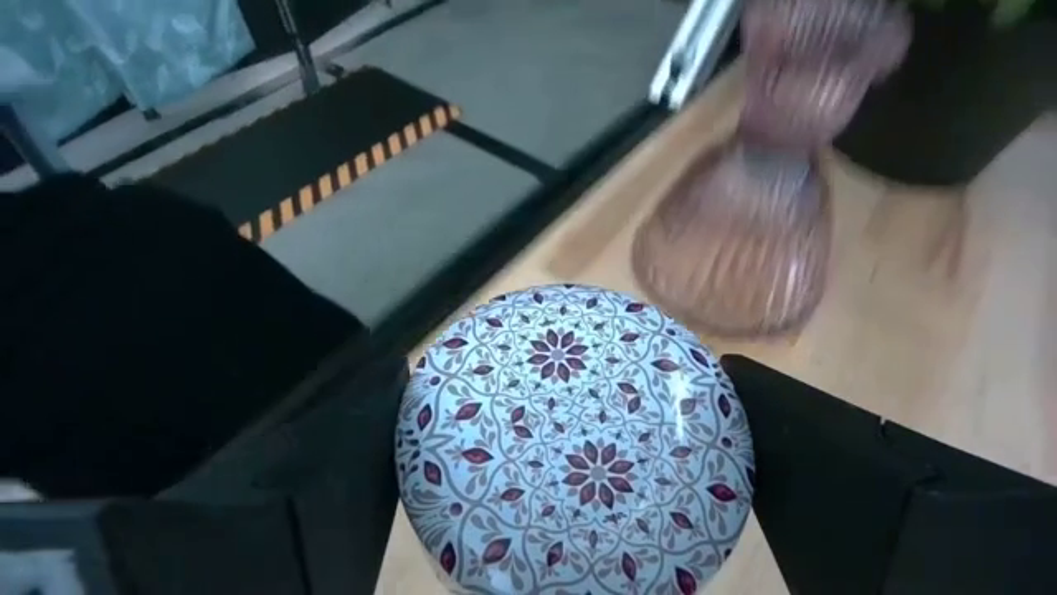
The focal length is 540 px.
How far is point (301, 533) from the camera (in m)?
0.063
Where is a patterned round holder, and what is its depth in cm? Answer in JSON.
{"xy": [577, 428], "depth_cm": 8.6}
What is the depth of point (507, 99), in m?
1.811
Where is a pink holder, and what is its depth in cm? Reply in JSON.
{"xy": [763, 217], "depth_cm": 16.2}
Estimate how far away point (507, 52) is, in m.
2.022
